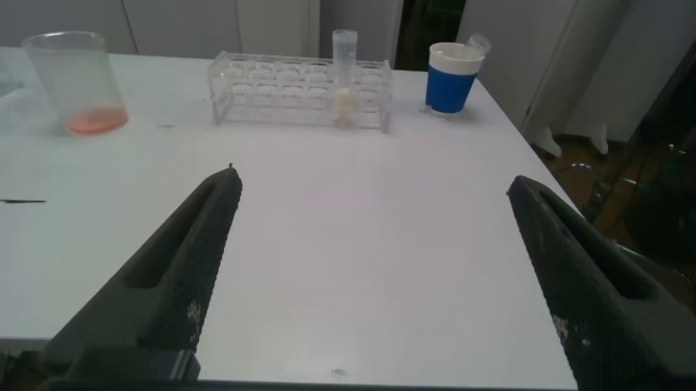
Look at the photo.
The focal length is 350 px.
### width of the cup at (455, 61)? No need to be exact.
The width of the cup at (455, 61) is 6 cm.

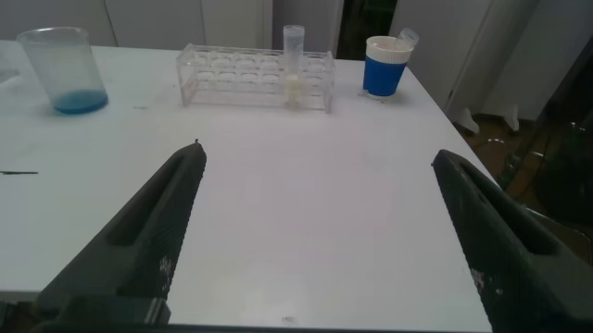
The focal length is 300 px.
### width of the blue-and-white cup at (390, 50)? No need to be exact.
The width of the blue-and-white cup at (390, 50) is 6 cm.

